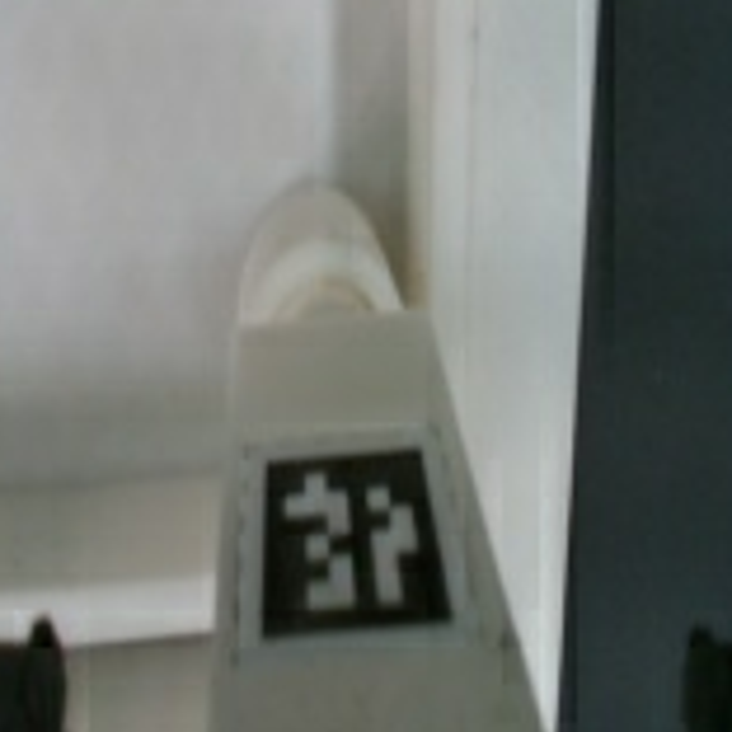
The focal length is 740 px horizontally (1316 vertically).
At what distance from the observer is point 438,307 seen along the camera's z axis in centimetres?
13.6

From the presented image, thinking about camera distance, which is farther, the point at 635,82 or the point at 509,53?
the point at 635,82

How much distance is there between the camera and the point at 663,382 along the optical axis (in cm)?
17.5

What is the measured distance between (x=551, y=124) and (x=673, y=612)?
0.091 metres

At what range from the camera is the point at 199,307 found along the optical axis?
6.05 inches

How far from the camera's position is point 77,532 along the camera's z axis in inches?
5.84

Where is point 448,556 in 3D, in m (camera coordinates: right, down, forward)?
(0.009, 0.012, 0.086)

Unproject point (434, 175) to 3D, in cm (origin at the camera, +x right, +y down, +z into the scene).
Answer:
(1.2, -1.9, 13.1)

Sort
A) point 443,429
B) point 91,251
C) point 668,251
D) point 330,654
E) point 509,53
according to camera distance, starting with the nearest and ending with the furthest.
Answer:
1. point 330,654
2. point 443,429
3. point 509,53
4. point 91,251
5. point 668,251

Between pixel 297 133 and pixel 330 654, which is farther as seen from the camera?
pixel 297 133

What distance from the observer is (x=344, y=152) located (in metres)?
0.152

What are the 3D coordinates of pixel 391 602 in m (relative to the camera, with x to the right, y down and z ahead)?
(0.003, 0.014, 0.081)

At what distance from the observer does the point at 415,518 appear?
8.9cm

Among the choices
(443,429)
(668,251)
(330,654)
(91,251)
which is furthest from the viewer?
(668,251)

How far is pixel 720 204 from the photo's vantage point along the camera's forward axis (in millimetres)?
168

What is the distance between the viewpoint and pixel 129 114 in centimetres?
14.5

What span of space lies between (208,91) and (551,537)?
0.083m

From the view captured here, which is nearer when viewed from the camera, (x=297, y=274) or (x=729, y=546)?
(x=297, y=274)

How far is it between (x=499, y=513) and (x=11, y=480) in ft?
0.334

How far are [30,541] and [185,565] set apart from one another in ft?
0.107

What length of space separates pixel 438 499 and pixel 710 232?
107 mm

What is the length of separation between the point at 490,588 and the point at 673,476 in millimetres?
114

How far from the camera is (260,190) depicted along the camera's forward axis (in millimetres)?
151
